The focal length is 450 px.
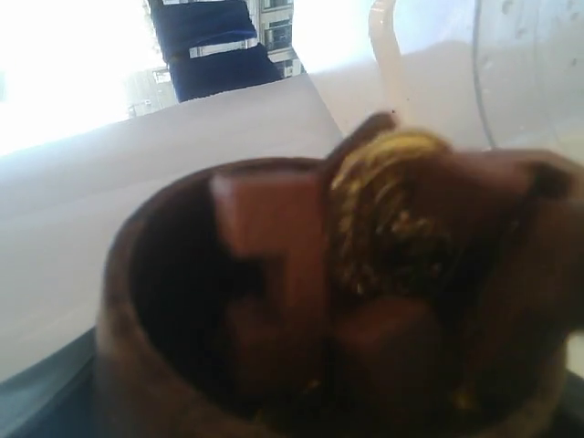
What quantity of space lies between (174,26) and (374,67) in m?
1.159

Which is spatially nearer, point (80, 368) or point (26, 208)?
point (80, 368)

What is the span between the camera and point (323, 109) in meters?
0.638

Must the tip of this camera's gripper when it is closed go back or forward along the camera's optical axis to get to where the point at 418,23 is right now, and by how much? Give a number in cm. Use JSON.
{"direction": "forward", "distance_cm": 25.7}

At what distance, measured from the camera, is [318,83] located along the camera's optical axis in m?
0.643

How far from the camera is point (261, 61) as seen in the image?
1383 mm

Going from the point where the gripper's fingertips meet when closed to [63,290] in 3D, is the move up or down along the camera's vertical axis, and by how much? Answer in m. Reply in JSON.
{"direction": "down", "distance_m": 0.068}

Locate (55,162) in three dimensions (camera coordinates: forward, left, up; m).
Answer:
(0.590, 0.307, 0.047)

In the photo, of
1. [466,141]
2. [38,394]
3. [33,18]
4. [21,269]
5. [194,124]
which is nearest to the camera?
[38,394]

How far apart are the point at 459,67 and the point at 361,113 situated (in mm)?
195

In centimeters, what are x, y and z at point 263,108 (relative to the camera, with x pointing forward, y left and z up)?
(64.2, 4.0, 13.0)

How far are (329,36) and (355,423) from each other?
0.551 m

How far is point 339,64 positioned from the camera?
55.5 centimetres

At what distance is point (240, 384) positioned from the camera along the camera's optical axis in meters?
0.074

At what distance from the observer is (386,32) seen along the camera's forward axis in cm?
42.2

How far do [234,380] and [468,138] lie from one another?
33.1 centimetres

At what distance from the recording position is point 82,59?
211.4 centimetres

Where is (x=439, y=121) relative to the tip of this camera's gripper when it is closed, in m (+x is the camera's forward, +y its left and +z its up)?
(0.270, -0.127, 0.099)

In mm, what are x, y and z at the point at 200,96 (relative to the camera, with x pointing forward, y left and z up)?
(1313, 264, 300)

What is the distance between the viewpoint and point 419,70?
39.6 centimetres

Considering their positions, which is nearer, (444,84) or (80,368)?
(80,368)

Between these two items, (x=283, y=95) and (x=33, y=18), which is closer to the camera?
(x=283, y=95)

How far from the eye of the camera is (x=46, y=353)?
1.498ft

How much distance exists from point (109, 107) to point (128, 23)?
1.410ft

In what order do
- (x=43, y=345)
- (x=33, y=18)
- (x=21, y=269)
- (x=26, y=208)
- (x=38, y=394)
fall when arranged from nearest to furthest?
1. (x=38, y=394)
2. (x=43, y=345)
3. (x=21, y=269)
4. (x=26, y=208)
5. (x=33, y=18)

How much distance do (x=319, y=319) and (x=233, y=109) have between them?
0.582 meters

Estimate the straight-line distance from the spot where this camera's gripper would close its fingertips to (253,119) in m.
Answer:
0.534
